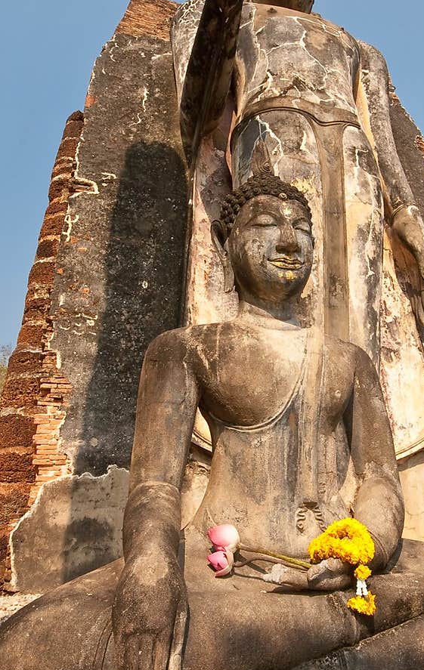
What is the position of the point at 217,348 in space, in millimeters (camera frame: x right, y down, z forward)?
(21, 49, 2569)

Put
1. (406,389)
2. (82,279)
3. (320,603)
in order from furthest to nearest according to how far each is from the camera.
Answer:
(82,279)
(406,389)
(320,603)

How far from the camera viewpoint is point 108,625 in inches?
69.4

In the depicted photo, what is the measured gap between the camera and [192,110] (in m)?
4.11

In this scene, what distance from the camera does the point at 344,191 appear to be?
3697mm

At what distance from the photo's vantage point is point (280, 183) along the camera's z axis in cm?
281

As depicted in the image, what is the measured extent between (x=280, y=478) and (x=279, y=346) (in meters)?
0.48

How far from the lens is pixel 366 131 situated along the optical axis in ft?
14.2

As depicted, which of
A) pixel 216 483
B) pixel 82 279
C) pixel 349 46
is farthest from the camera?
pixel 82 279

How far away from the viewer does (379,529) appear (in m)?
2.27

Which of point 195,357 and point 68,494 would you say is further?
point 68,494

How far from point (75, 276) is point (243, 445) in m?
3.02

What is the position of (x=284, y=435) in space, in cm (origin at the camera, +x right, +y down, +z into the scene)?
(26, 36, 250)

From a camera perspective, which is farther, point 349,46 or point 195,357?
point 349,46

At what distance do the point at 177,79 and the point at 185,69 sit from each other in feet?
0.69

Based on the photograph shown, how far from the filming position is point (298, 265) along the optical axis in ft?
8.66

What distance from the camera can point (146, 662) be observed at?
5.35ft

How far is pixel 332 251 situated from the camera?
3.59 metres

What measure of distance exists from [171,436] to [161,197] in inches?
136

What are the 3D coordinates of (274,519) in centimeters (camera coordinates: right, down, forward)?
(22, 64, 240)

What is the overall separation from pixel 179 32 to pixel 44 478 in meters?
3.11

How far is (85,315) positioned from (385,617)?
353 centimetres
